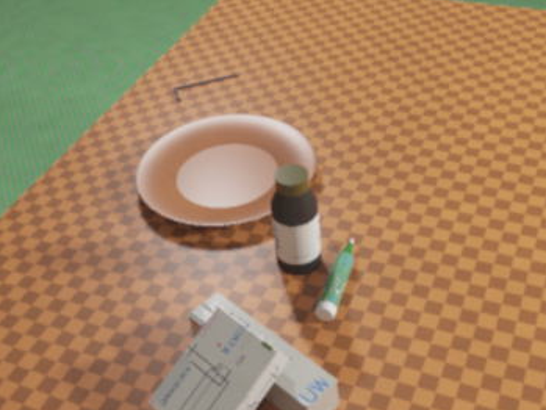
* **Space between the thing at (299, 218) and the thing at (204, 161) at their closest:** 1.4 inches
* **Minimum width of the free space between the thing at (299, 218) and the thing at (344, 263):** 0.6 inches
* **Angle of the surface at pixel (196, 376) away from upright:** 62 deg
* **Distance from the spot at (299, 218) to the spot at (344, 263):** 2.6 inches
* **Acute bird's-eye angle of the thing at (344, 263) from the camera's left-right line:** 71 deg
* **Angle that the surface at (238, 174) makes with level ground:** 0 deg
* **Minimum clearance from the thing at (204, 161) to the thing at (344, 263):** 3.0 inches
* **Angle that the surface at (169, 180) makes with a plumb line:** 69 deg
